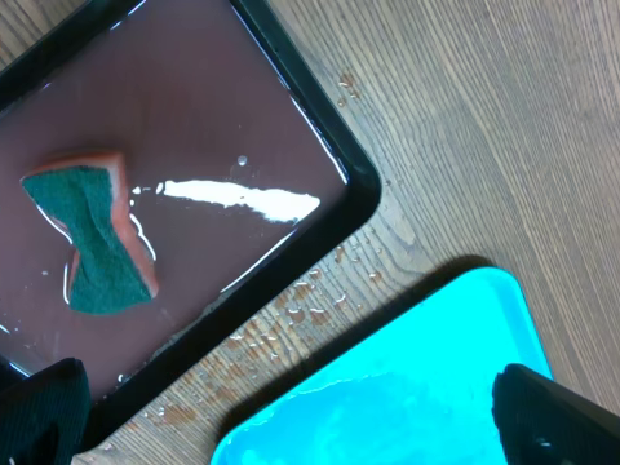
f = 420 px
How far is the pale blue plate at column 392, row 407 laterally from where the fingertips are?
9.1 centimetres to the right
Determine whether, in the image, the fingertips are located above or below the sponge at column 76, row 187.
below
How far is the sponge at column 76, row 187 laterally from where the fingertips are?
11.5 centimetres to the left
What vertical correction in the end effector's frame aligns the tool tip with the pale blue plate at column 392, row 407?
23.5 centimetres down
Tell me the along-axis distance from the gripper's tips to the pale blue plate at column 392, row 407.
about 20.0 centimetres
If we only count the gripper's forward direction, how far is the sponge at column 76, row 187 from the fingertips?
about 14.2 centimetres
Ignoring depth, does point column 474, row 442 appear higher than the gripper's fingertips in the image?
no
